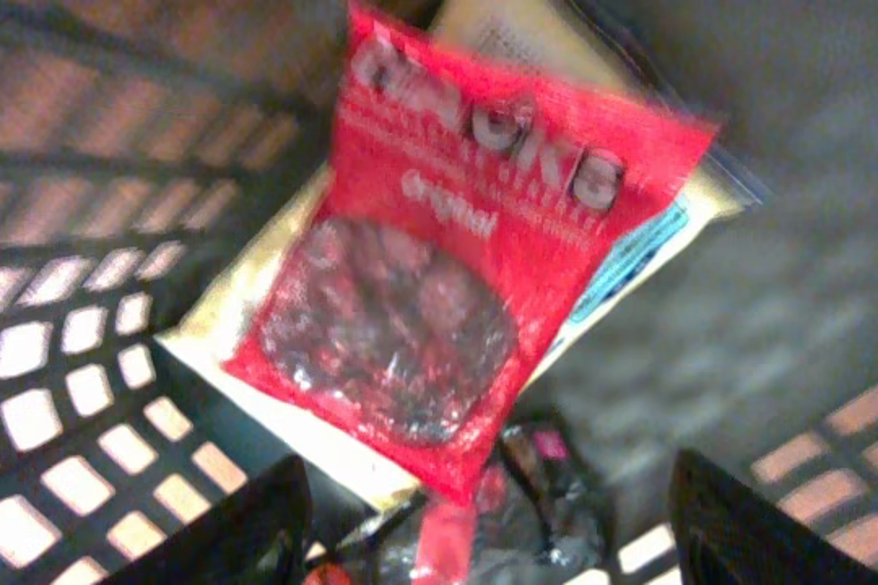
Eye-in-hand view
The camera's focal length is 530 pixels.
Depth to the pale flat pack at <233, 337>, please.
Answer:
Approx. 223 mm
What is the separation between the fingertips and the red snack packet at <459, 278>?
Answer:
Approx. 88 mm
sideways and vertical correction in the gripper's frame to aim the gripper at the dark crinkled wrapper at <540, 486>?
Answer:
23 mm to the right; 121 mm down
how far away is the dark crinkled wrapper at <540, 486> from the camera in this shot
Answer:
Approx. 251 mm
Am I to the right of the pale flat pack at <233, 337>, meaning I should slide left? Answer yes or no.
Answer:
Yes
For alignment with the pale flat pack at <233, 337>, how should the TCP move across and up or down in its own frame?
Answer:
110 mm to the left; 42 mm down
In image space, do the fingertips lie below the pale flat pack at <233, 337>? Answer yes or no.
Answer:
Yes
